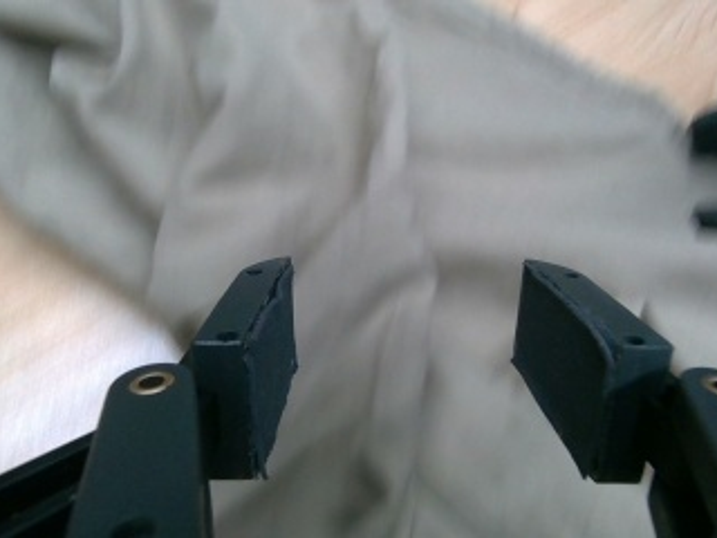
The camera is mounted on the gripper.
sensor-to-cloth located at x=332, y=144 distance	204 mm
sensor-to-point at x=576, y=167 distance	217 mm
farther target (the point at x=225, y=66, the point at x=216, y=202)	The point at x=225, y=66
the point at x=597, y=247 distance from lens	198 mm
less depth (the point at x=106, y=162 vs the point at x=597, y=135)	The point at x=106, y=162
